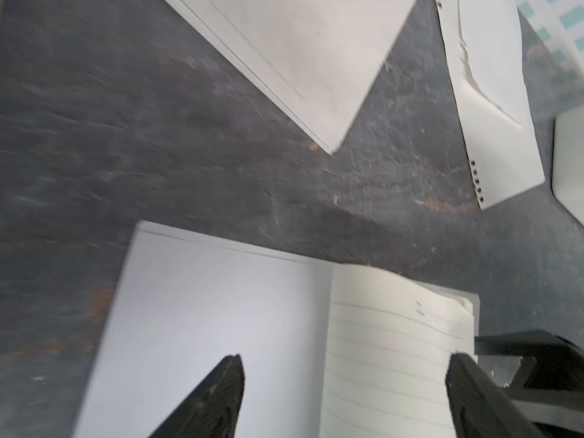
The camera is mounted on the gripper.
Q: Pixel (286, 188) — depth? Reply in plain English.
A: Seen from the camera, pixel (286, 188) lies at a depth of 0.191 metres.
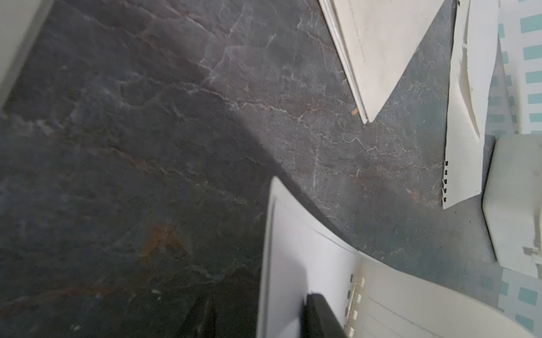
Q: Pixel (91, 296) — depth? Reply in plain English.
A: Seen from the camera, pixel (91, 296) lies at a depth of 0.087 metres.
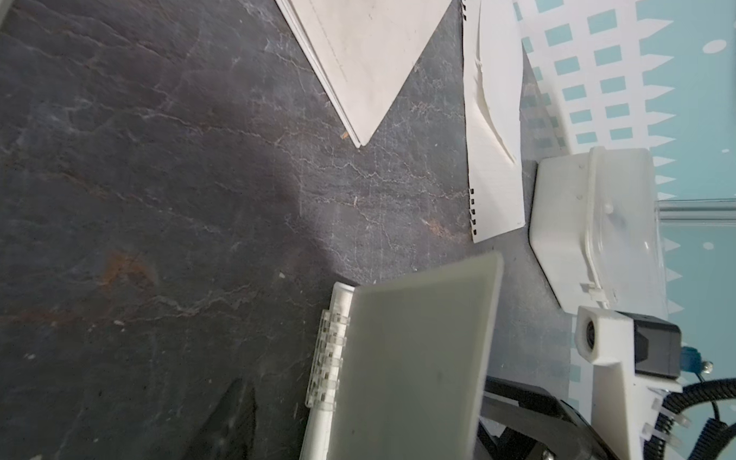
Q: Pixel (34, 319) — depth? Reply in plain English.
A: Seen from the camera, pixel (34, 319) lies at a depth of 0.102 metres.
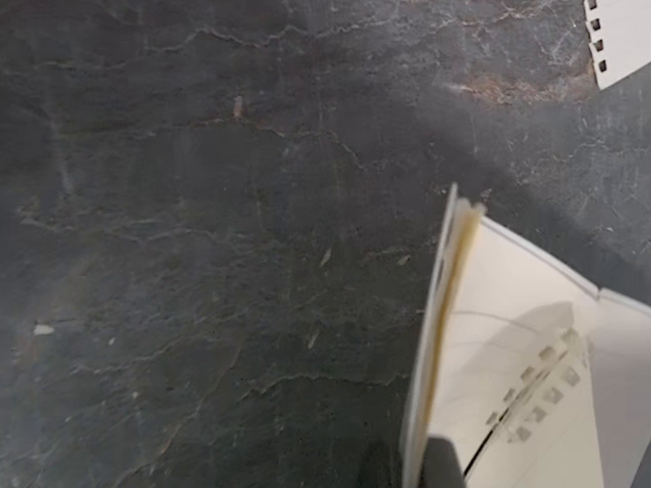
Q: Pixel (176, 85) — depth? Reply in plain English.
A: Seen from the camera, pixel (176, 85) lies at a depth of 0.166 metres.
